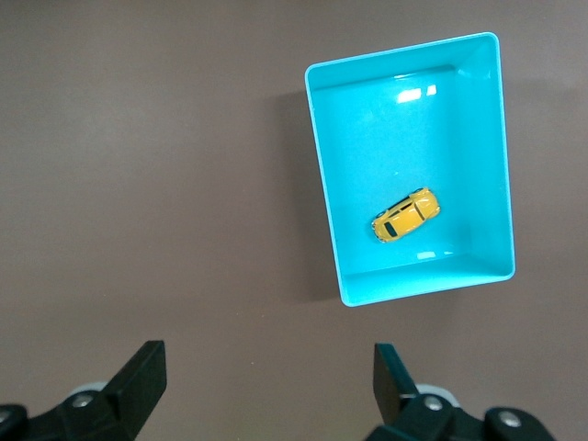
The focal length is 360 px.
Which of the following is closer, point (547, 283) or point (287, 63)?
point (287, 63)

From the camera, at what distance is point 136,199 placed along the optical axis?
0.564 metres

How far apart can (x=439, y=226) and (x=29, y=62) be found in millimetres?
677

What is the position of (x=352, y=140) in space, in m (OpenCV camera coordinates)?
(0.086, -0.126, 0.547)

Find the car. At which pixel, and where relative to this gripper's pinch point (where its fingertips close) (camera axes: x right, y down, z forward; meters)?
[404, 214], offset (0.173, -0.071, 0.368)

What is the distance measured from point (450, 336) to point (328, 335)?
0.210 m

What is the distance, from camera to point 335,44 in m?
0.524

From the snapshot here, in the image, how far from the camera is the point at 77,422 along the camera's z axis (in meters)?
0.097

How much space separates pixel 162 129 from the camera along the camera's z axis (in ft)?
1.788

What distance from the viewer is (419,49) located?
42.6cm

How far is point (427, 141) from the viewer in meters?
0.547

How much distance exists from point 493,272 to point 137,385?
0.490 m

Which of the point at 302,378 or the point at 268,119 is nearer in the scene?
the point at 268,119

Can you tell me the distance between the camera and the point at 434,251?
1.892ft

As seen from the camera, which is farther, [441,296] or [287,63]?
[441,296]

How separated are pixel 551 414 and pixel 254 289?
0.577 metres

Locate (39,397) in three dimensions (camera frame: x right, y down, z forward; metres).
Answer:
(-0.455, 0.311, 0.625)

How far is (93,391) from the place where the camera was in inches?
4.47
